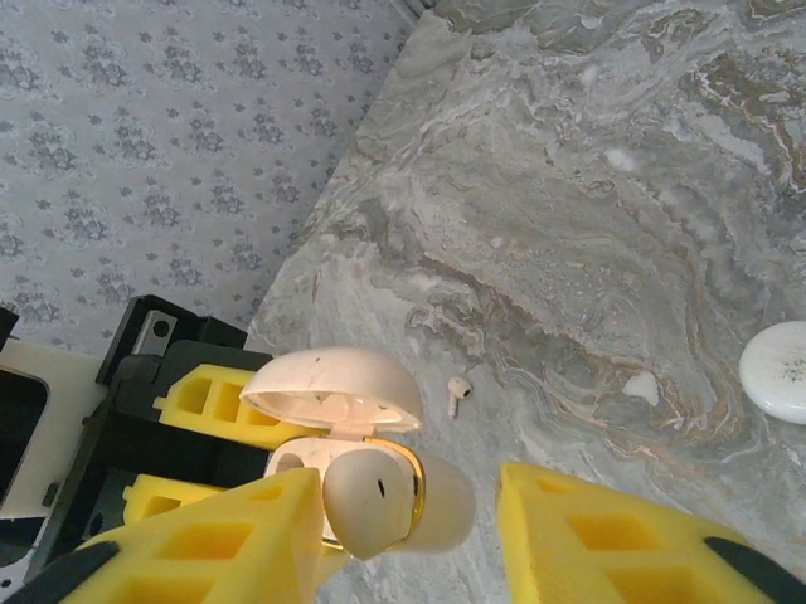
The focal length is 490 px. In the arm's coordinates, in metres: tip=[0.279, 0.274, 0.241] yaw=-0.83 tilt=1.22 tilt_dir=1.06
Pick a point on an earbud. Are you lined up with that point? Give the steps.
Earbud: pixel (368, 493)
Spot straight below the gripper: (410, 488)
Error right in the image ≈ -0.006 m
Error up in the image ≈ -0.001 m
Image right, in the arm's axes = (cos(yaw), sin(yaw)) = (cos(-0.83), sin(-0.83)) = (0.675, -0.738)
Image up, in the arm's axes = (-sin(yaw), cos(yaw)) = (0.738, 0.675)
Move = error right · image right + error up · image up = -0.006 · (0.675, -0.738) + (-0.001) · (0.738, 0.675) = (-0.005, 0.004) m
Target = tip + move = (0.279, 0.274) + (-0.005, 0.004) = (0.274, 0.278) m
Length of the move = √((-0.005)² + 0.004²) = 0.006 m
Lined up (within 0.02 m)? 0.006 < 0.02, so yes
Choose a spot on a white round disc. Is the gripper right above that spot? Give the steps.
White round disc: pixel (773, 357)
Spot straight below the gripper: (410, 488)
Error right in the image ≈ 0.061 m
Error up in the image ≈ 0.090 m
Image right, in the arm's axes = (cos(yaw), sin(yaw)) = (cos(-0.83), sin(-0.83)) = (0.675, -0.738)
Image up, in the arm's axes = (-sin(yaw), cos(yaw)) = (0.738, 0.675)
Move = error right · image right + error up · image up = 0.061 · (0.675, -0.738) + 0.090 · (0.738, 0.675) = (0.108, 0.016) m
Target = tip + move = (0.279, 0.274) + (0.108, 0.016) = (0.387, 0.290) m
Length of the move = √(0.108² + 0.016²) = 0.109 m
Lined up (within 0.02 m)? 0.109 ≥ 0.02, so no
